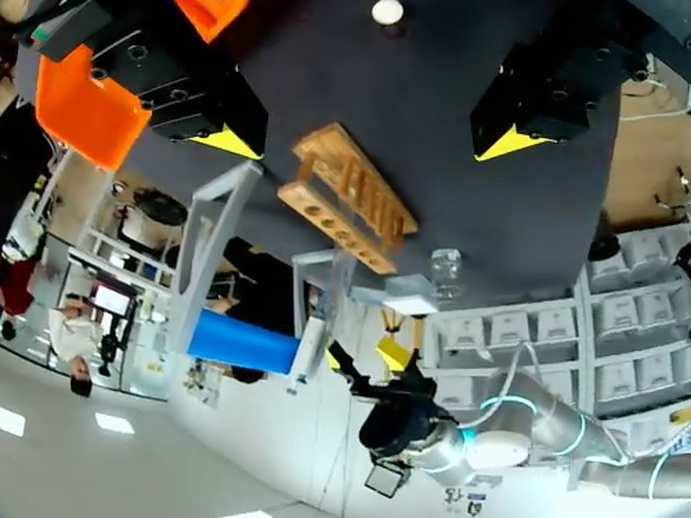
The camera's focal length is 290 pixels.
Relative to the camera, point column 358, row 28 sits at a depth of 194 mm.
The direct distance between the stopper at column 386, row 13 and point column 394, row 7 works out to 8 mm.
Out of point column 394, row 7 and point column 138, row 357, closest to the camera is point column 394, row 7.
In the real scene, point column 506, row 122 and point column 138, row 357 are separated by 6236 mm, point to point.
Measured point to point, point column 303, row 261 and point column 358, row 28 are 522 mm apart.
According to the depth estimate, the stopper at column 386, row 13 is 159 mm from the camera.
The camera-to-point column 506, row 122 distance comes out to 71 mm.
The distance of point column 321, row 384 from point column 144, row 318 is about 2010 mm.
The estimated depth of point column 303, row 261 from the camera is 662 mm.
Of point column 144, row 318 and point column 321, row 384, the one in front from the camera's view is point column 144, row 318.
